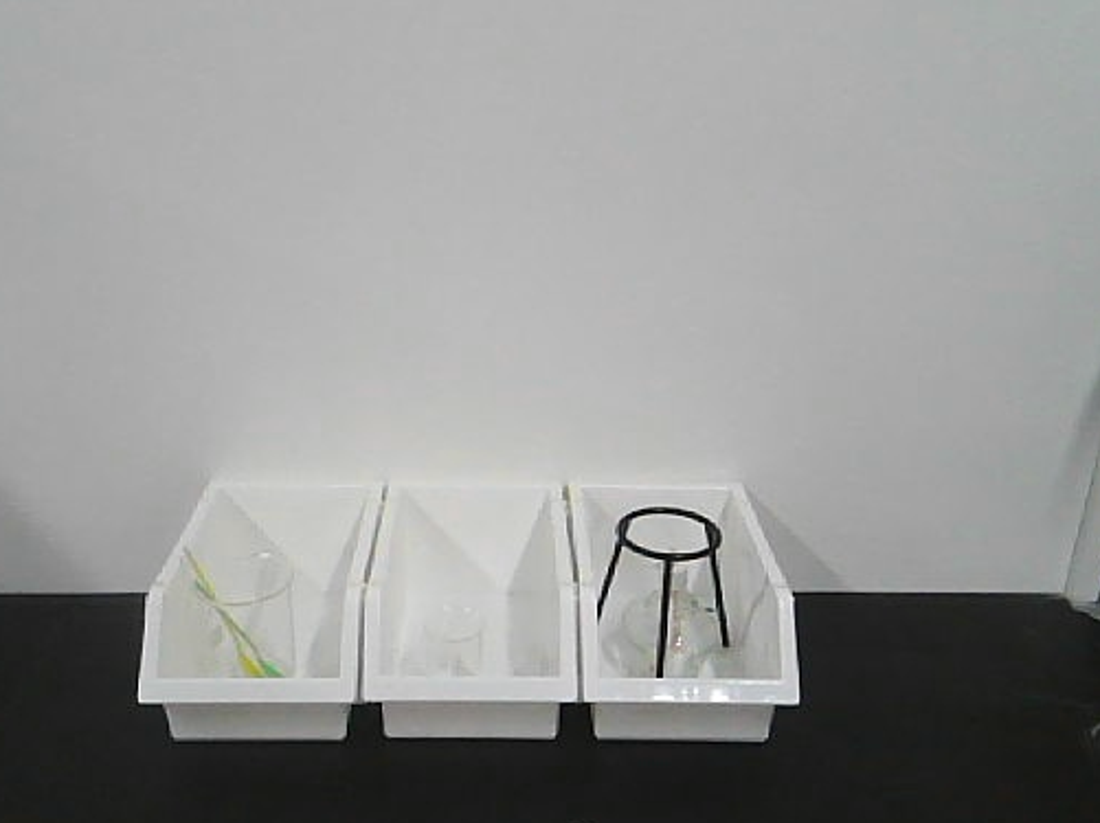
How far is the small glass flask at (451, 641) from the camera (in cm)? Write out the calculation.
Edge pixels: (418, 641), (484, 641)
Real size ≈ 5.7 cm
Apparent size = 484 - 418 = 66 px
Focal length ≈ 1080 px
Depth = focal length * real size / apparent size = 1080 * 5.7 / 66 = 93.3 cm
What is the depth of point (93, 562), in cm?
99.6
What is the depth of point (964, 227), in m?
0.871
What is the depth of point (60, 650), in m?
0.928
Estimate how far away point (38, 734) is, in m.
0.830
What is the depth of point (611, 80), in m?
0.819
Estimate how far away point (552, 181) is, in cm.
84.9
